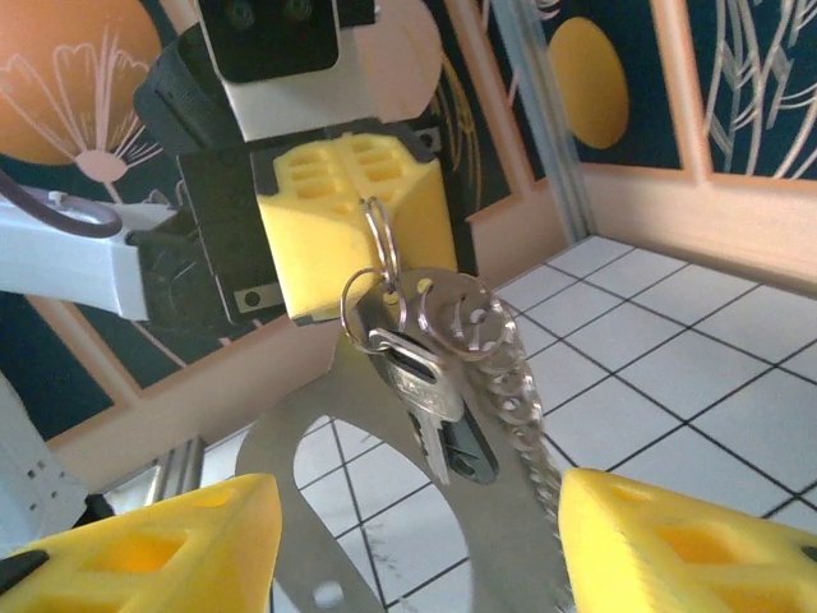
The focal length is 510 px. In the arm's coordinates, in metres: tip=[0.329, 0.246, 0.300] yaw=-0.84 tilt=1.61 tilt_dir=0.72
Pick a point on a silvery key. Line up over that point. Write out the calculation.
Silvery key: pixel (425, 381)
Spot straight below the gripper: below the picture
Offset right in the picture ≈ 0.006 m
Offset up in the picture ≈ 0.024 m
Picture right, in the arm's axes = (cos(yaw), sin(yaw)) = (cos(-0.84), sin(-0.84)) = (0.667, -0.745)
Picture up, in the arm's axes = (-sin(yaw), cos(yaw)) = (0.745, 0.667)
Move = offset right × picture right + offset up × picture up = 0.006 × (0.667, -0.745) + 0.024 × (0.745, 0.667) = (0.022, 0.012) m
New position = tip + move = (0.329, 0.246) + (0.022, 0.012) = (0.351, 0.258) m
Distance to move = √(0.022² + 0.012²) = 0.025 m
Lined up to begin with (within 0.02 m)? 0.025 ≥ 0.02, so no
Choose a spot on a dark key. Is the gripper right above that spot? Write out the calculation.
Dark key: pixel (470, 450)
Spot straight below the gripper: below the picture
Offset right in the picture ≈ 0.009 m
Offset up in the picture ≈ 0.025 m
Picture right, in the arm's axes = (cos(yaw), sin(yaw)) = (cos(-0.84), sin(-0.84)) = (0.667, -0.745)
Picture up, in the arm's axes = (-sin(yaw), cos(yaw)) = (0.745, 0.667)
Move = offset right × picture right + offset up × picture up = 0.009 × (0.667, -0.745) + 0.025 × (0.745, 0.667) = (0.025, 0.010) m
New position = tip + move = (0.329, 0.246) + (0.025, 0.010) = (0.354, 0.256) m
Distance to move = √(0.025² + 0.010²) = 0.027 m
Lined up (within 0.02 m)? 0.027 ≥ 0.02, so no
